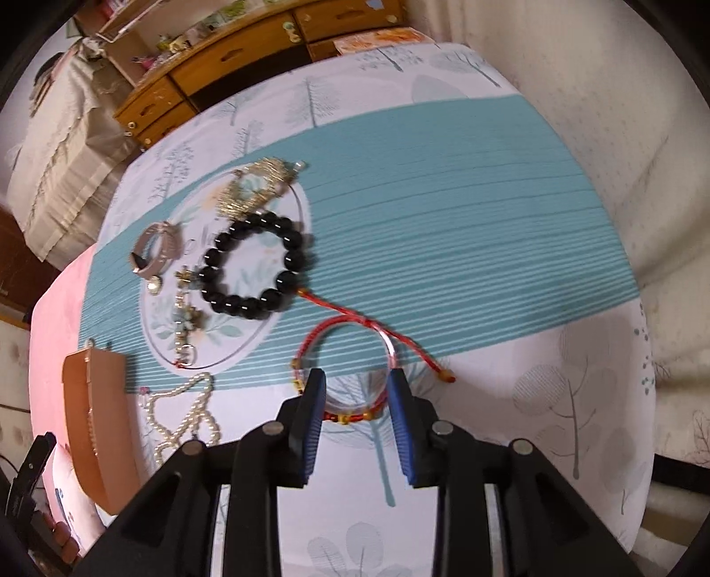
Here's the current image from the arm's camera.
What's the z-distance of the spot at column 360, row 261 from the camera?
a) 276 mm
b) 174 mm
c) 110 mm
b
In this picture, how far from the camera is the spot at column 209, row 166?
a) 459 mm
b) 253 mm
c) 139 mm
b
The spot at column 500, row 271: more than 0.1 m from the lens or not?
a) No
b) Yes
b
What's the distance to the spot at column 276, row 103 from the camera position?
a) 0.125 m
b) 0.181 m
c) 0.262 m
c
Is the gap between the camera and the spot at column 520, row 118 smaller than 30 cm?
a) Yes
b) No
a
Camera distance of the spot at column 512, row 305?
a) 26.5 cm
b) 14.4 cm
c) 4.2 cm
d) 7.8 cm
b
